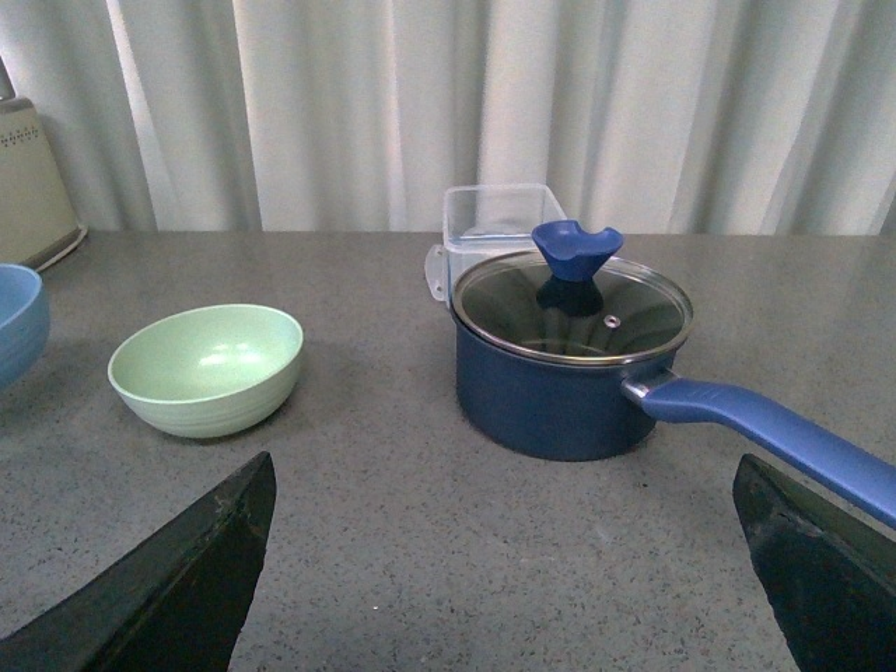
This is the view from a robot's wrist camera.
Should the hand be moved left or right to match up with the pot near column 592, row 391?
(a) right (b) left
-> (a)
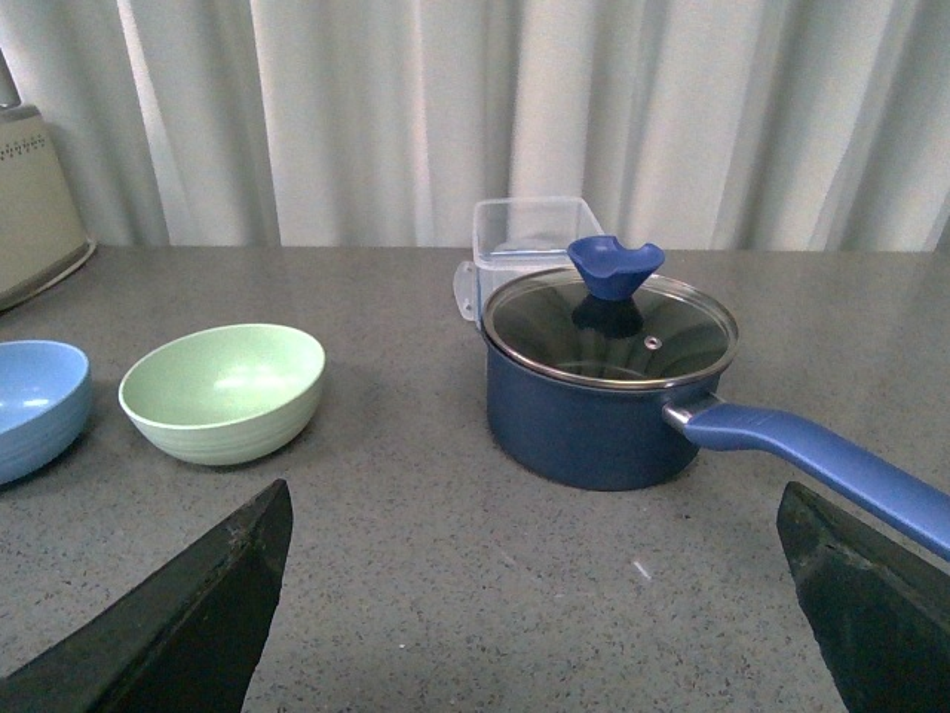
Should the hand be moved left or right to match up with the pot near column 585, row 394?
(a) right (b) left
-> (a)
